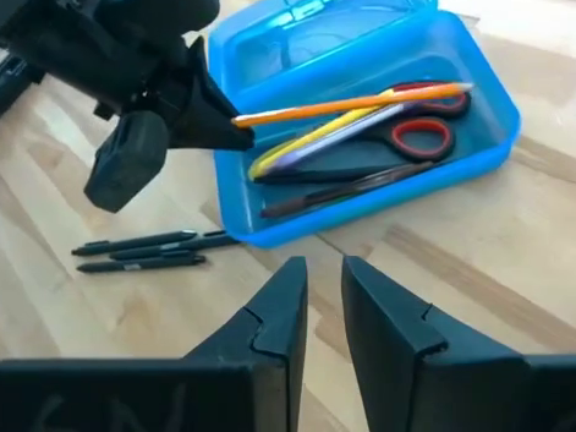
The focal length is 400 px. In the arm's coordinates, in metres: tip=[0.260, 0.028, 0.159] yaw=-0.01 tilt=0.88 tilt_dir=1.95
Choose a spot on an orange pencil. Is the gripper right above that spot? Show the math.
Orange pencil: pixel (357, 104)
Where the gripper would land: (424, 344)
Gap right in the image: about -0.022 m
Gap up in the image: about 0.169 m
Image right, in the arm's axes = (cos(yaw), sin(yaw)) = (cos(-0.01), sin(-0.01)) = (1.000, -0.010)
Image up, in the arm's axes = (-sin(yaw), cos(yaw)) = (0.010, 1.000)
Move = gap right * image right + gap up * image up = -0.022 * (1.000, -0.010) + 0.169 * (0.010, 1.000) = (-0.020, 0.169) m
Target = tip + move = (0.260, 0.028) + (-0.020, 0.169) = (0.240, 0.197) m
Length of the move = sqrt((-0.020)^2 + 0.169^2) = 0.170 m
Lined up (within 0.02 m)? 0.170 >= 0.02, so no
